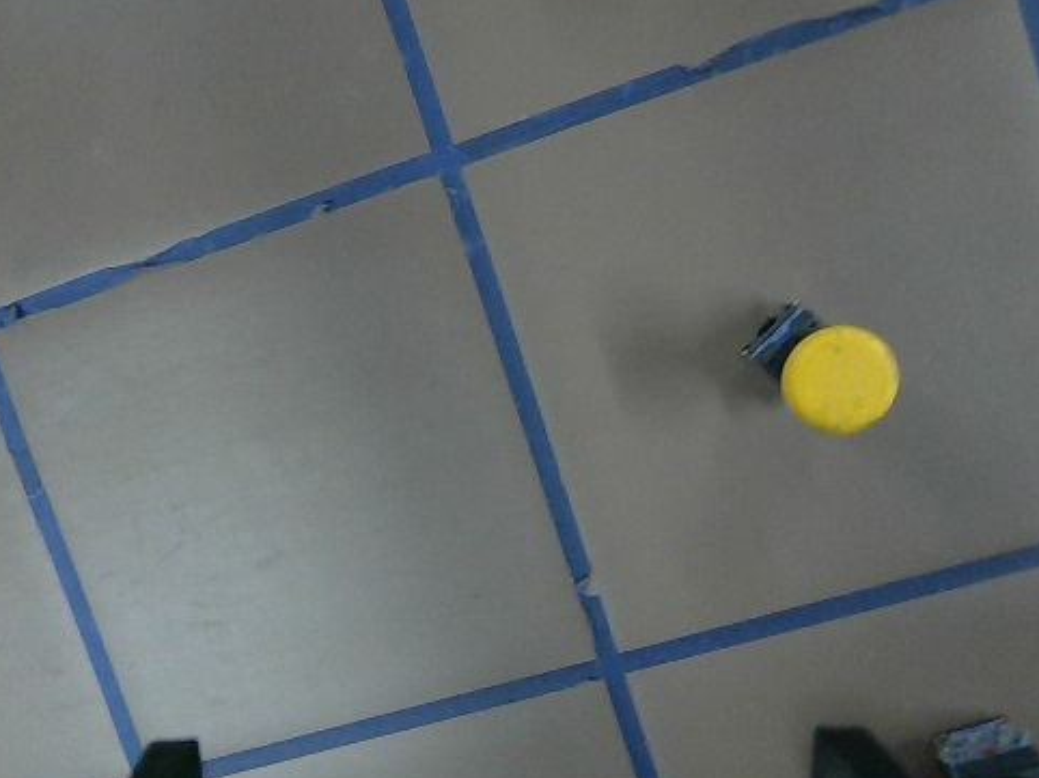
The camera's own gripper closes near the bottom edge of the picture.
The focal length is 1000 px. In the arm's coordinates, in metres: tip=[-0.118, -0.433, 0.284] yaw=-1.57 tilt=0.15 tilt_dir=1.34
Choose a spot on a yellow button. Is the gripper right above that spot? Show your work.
Yellow button: at (841, 378)
Going straight down, the gripper lands at: (552, 473)
Gap right in the image ≈ 0.103 m
Gap up in the image ≈ 0.046 m
Image right, in the arm's axes = (cos(yaw), sin(yaw)) = (cos(-1.57), sin(-1.57)) = (0.001, -1.000)
Image up, in the arm's axes = (-sin(yaw), cos(yaw)) = (1.000, 0.001)
Move = gap right * image right + gap up * image up = 0.103 * (0.001, -1.000) + 0.046 * (1.000, 0.001) = (0.046, -0.103) m
Target = tip + move = (-0.118, -0.433) + (0.046, -0.103) = (-0.072, -0.536) m
Length of the move = sqrt(0.046^2 + (-0.103)^2) = 0.113 m
Lined up (within 0.02 m)? 0.113 >= 0.02, so no
